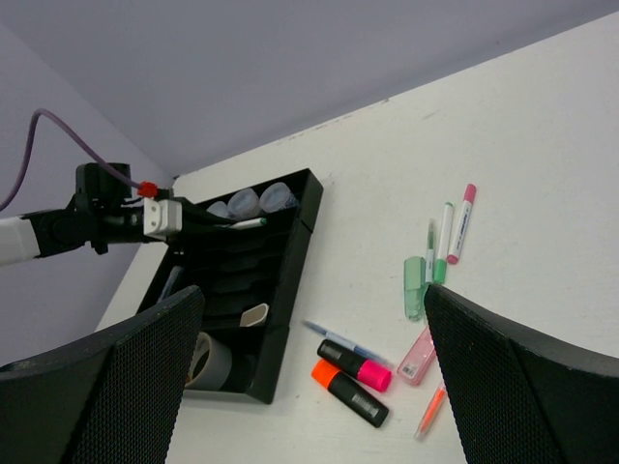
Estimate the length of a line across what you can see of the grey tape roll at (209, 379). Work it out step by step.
Physical span ≈ 6.7 cm
Edge pixels: (204, 390), (217, 341)
Span in pixels = √((217 - 204)² + (390 - 341)²) = 51 px
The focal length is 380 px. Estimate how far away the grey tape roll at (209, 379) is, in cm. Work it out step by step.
Depth = focal length · physical span / span in pixels = 380 · 6.7 / 51 = 49.9 cm
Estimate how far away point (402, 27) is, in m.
0.671
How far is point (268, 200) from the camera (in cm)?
67.6
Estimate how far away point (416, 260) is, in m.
0.485
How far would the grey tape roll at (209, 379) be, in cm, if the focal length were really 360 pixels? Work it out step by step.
Depth = focal length · physical span / span in pixels = 360 · 6.7 / 51 = 47.3 cm
